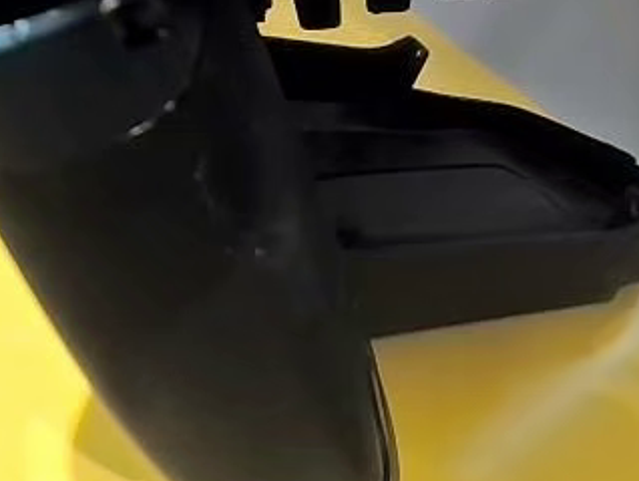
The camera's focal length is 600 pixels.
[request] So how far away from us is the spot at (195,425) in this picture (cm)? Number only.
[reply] 7.9
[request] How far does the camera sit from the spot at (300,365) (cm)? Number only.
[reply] 7.5
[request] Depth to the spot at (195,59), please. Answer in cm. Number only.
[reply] 5.5
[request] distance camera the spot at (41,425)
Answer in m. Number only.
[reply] 0.143
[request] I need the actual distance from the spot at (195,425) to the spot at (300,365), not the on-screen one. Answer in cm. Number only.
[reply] 1.6
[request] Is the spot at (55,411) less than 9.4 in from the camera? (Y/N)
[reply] Y
